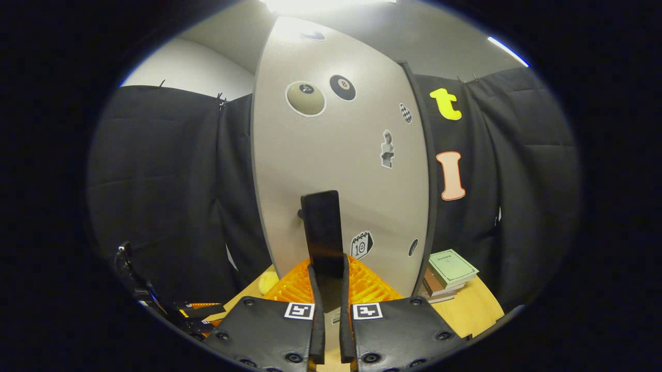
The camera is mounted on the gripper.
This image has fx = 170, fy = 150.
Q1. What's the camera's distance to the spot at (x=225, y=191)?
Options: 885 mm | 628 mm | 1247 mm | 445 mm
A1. 885 mm

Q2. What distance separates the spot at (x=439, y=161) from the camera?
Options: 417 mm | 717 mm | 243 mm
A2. 717 mm

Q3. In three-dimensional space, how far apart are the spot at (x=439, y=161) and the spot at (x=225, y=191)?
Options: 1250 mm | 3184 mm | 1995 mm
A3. 1250 mm

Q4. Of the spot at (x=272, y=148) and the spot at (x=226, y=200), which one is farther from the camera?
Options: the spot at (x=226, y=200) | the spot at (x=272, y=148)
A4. the spot at (x=226, y=200)

